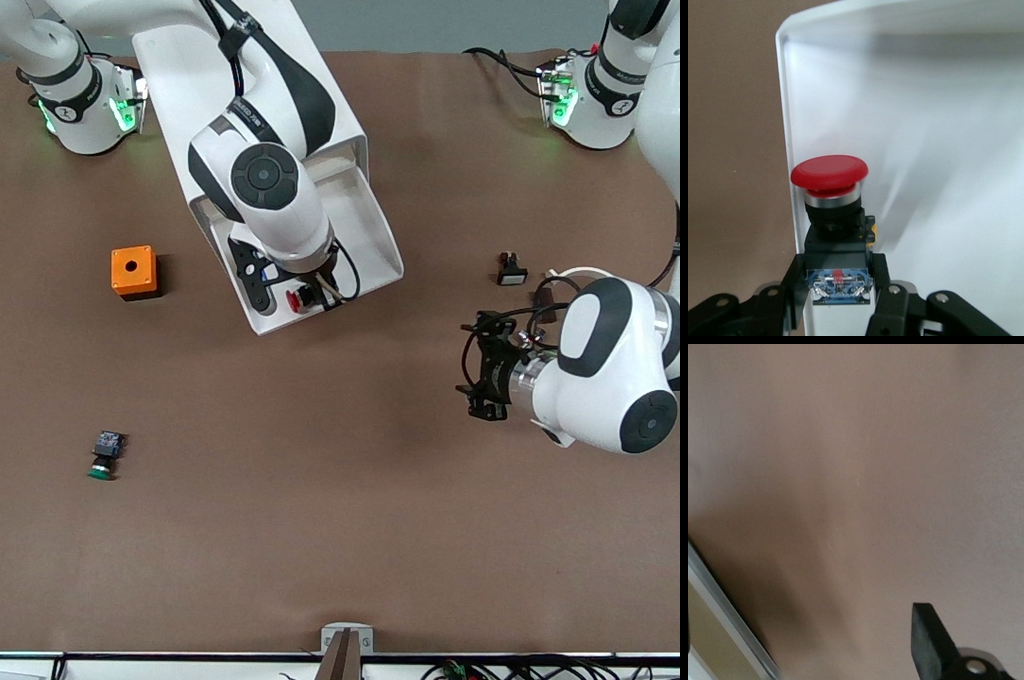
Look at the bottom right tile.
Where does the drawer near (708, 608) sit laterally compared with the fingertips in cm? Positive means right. -14.2
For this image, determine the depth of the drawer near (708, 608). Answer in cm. 49.9
